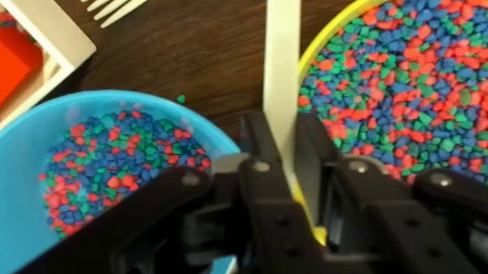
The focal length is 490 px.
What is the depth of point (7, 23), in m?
0.304
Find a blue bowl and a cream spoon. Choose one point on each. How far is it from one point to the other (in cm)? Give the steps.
Blue bowl: pixel (1, 198), depth ≈ 29.8 cm
Cream spoon: pixel (284, 24), depth ≈ 16.5 cm
Offset in the image plane ≈ 16.9 cm
Depth offset = 29.8 − 16.5 = 13.3 cm
Total distance = √(offset in the image plane² + depth offset²) = √(16.9² + 13.3²) = 21.5 cm
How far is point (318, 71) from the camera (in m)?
0.277
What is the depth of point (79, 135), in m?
0.322
